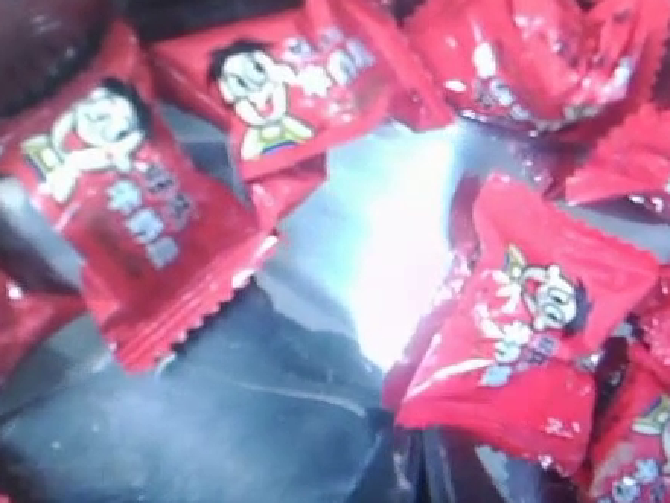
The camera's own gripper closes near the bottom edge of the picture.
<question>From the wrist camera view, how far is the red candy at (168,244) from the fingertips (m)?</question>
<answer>0.054 meters</answer>
